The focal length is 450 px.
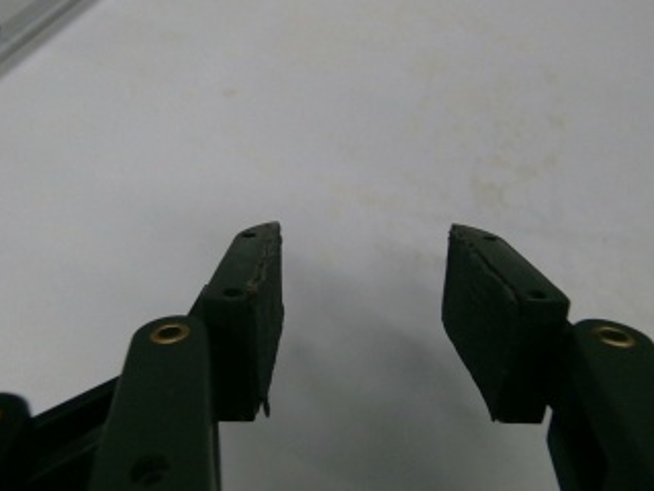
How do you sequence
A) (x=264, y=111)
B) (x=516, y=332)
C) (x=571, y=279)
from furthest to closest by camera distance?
(x=264, y=111), (x=571, y=279), (x=516, y=332)

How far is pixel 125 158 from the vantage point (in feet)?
0.504

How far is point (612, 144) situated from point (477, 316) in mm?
129

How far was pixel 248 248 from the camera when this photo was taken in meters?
0.089

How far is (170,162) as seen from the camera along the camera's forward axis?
0.154m

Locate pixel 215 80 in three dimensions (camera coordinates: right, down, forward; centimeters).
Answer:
(-4.4, -6.6, 17.7)

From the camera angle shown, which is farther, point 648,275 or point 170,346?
point 648,275

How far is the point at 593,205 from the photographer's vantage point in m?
0.153

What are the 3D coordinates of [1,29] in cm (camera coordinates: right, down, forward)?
(-13.9, -9.2, 18.8)

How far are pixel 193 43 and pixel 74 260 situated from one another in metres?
0.109

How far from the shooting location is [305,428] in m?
0.110

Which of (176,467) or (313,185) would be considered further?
(313,185)

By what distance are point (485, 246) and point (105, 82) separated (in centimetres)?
15.9

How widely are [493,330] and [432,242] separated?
0.214 ft

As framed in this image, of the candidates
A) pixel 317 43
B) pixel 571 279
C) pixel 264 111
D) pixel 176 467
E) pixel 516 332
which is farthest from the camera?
pixel 317 43

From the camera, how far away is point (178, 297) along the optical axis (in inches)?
5.00

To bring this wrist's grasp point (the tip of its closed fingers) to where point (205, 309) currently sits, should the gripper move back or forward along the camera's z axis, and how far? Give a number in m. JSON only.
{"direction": "back", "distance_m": 0.040}

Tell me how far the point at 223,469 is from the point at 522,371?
0.071 m

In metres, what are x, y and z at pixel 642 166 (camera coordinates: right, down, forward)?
(0.118, -0.029, 0.164)

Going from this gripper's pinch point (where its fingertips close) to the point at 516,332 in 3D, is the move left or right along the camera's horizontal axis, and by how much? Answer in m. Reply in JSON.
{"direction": "right", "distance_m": 0.021}

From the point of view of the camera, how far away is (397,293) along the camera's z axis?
131mm

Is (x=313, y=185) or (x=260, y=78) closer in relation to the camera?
(x=313, y=185)

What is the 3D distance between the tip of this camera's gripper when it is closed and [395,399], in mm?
35

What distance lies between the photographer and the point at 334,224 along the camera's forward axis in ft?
0.469

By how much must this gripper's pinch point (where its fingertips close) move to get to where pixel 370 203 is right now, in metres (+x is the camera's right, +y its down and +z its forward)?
(0.005, -0.020, 0.036)

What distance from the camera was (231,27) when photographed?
197 mm
